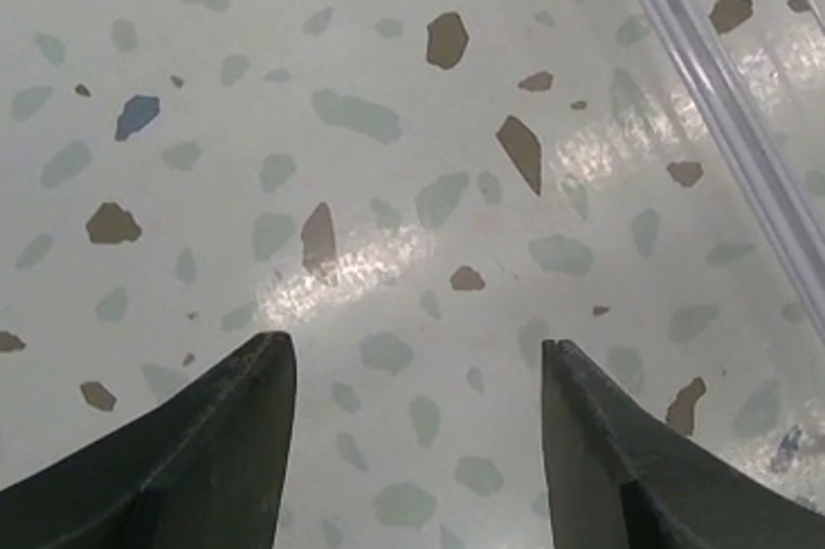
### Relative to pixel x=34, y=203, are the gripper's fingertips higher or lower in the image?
The gripper's fingertips are lower in the image.

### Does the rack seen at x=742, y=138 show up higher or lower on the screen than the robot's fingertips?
The rack seen at x=742, y=138 is higher in the image.

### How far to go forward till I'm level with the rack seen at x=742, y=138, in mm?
It's 124 mm.

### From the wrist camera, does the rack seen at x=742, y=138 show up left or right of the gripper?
Right.

